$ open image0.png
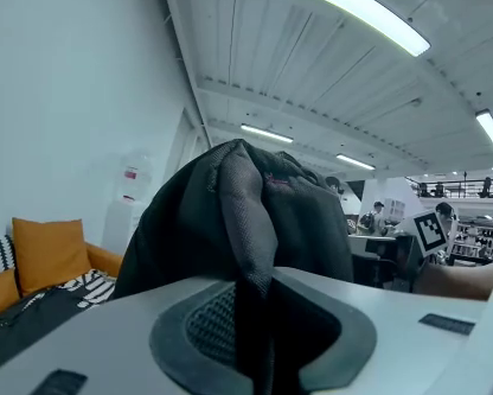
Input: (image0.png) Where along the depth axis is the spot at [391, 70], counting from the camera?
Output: 1.40 metres
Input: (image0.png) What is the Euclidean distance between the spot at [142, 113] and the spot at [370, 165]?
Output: 4.94 metres
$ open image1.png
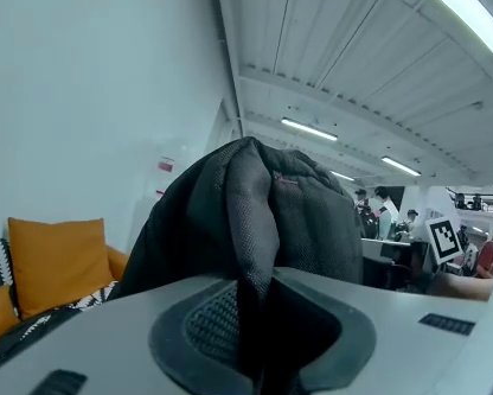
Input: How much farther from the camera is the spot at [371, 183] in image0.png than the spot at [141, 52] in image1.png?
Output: 3.43 metres
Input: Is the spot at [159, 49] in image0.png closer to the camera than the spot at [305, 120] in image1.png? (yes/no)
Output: yes
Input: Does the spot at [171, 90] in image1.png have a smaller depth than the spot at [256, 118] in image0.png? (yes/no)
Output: yes
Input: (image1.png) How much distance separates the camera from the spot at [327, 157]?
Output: 4.23 metres
